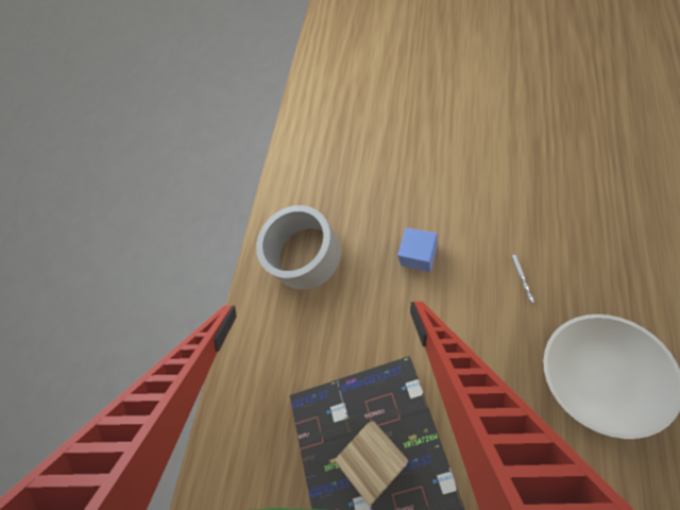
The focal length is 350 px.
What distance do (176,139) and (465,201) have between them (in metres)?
1.626

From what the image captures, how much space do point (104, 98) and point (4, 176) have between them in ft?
2.305

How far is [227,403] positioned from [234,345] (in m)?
0.065

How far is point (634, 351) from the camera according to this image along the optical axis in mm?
310

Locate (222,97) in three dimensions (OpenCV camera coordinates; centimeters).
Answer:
(-57.0, -76.6, 168.2)

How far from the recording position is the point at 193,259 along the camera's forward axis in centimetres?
136.5

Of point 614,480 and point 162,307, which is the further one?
point 162,307

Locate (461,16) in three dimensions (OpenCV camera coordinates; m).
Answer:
(0.184, -0.361, 0.525)

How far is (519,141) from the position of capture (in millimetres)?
424

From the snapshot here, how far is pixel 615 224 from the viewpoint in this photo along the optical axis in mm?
361

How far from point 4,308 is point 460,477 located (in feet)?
6.637

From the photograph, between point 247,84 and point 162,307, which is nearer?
point 162,307

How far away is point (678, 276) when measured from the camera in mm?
330

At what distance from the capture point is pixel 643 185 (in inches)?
14.48

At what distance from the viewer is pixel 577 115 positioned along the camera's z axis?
41.7cm

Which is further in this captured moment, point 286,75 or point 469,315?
point 286,75

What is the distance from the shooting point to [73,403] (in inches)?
49.99
